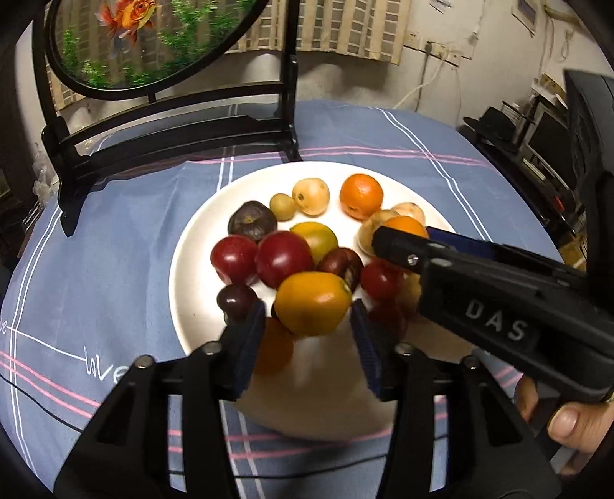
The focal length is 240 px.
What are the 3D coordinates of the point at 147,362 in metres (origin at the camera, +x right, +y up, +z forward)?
(-0.057, -0.043, 0.062)

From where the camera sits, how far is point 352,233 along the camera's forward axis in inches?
8.98

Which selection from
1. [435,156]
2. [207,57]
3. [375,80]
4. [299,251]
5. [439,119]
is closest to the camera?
[299,251]

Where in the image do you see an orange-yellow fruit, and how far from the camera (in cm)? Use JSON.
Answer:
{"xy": [312, 308], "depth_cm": 9.6}

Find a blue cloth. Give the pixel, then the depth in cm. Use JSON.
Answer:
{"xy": [115, 268], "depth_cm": 17.8}

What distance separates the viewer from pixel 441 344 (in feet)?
0.495

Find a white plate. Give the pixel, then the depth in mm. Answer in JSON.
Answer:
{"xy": [192, 246], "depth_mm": 178}

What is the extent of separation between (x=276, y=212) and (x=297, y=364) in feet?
0.444

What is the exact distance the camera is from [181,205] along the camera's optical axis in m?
0.235

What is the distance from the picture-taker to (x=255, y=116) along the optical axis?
379 mm

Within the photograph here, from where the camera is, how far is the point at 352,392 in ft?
0.448

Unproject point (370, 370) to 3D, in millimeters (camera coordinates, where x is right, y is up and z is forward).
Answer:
(23, -46, 75)

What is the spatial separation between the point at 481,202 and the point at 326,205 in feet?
0.798

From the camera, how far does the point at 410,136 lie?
36.1cm

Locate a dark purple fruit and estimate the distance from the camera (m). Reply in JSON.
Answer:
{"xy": [251, 220], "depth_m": 0.196}

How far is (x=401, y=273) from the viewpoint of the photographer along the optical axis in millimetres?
154

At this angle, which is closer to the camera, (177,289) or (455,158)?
(177,289)

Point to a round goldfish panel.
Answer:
(134,38)

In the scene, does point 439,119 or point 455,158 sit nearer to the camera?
point 455,158

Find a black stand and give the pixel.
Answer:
[172, 127]

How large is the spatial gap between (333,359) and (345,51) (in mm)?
814

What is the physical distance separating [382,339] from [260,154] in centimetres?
29.9

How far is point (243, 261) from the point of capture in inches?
6.32
